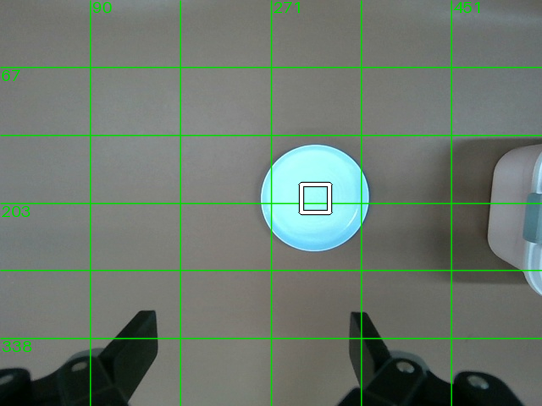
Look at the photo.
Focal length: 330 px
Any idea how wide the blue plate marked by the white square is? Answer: About 19.0 centimeters
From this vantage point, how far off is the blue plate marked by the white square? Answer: About 58.1 centimeters
